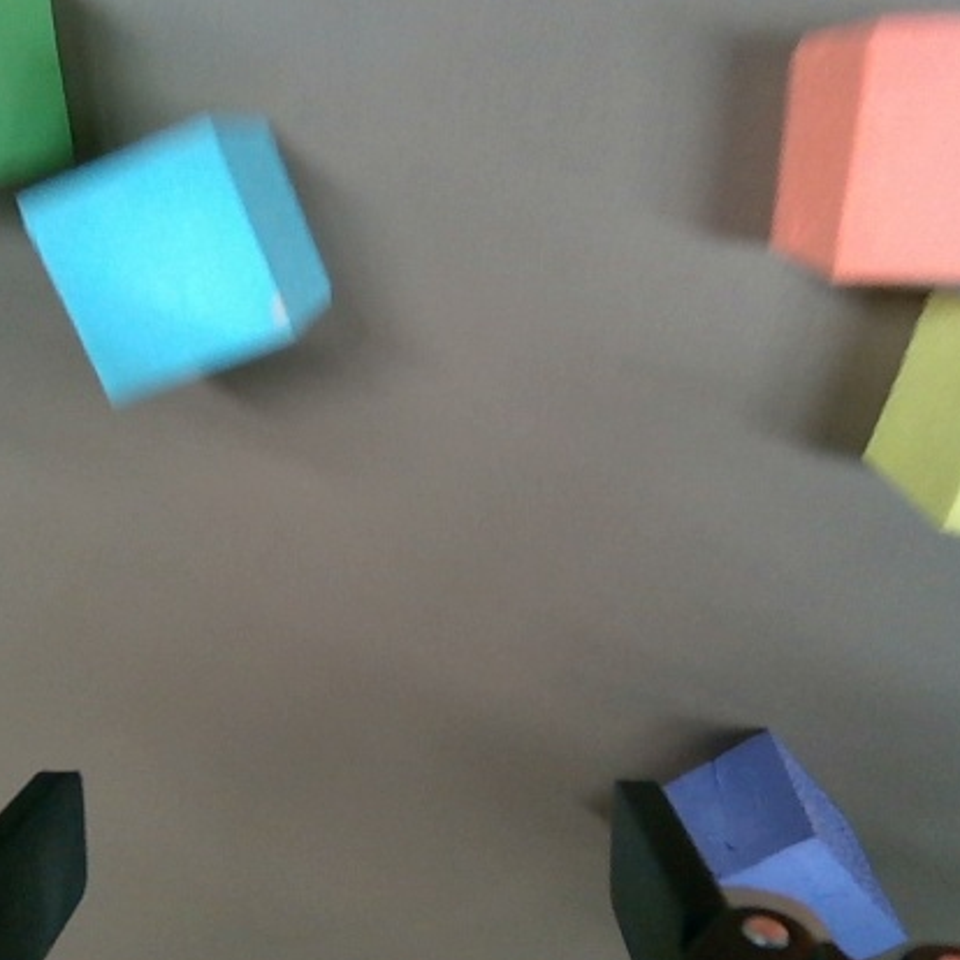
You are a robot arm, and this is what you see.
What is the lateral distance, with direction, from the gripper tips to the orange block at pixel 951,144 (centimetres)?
Looks like 14.2 centimetres right.
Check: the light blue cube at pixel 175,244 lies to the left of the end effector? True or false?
True.
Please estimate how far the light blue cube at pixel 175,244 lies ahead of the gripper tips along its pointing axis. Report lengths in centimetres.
9.2 centimetres along the approach axis.
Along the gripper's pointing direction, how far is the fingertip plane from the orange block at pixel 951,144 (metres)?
0.064 metres ahead.
